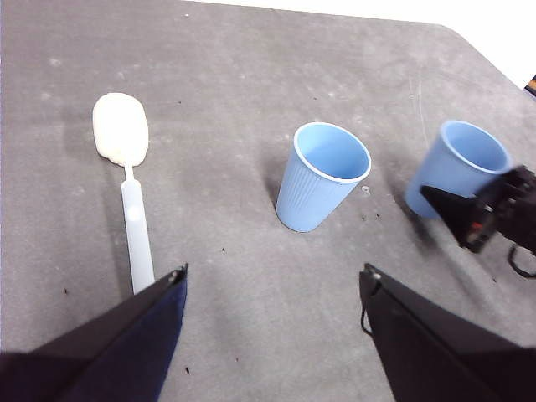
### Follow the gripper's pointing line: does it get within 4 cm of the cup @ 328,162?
No.

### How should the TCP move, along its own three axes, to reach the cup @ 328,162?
Right 6.1 cm, down 3.9 cm, forward 31.4 cm.

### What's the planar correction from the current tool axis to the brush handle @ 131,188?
Left 14.4 cm, down 5.0 cm.

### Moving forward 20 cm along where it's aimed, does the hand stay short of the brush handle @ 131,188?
Yes.

